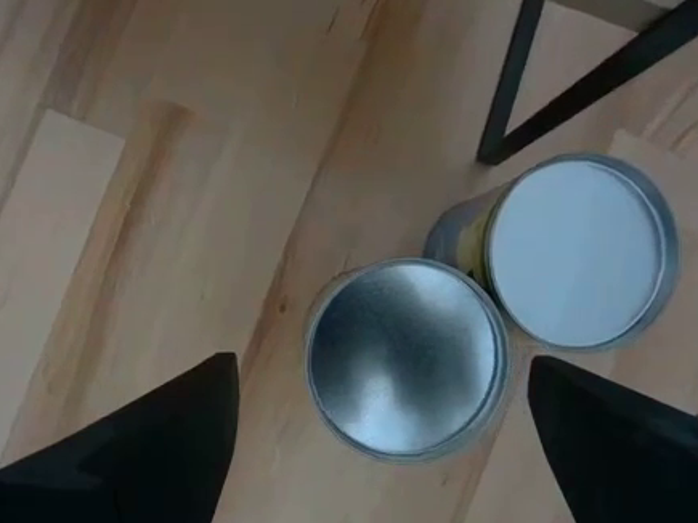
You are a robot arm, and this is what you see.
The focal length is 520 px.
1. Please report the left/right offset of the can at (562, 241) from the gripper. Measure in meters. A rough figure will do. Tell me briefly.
0.06 meters right.
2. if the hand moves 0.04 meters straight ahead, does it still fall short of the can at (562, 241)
Yes
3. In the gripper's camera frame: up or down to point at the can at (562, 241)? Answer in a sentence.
Move up in the image.
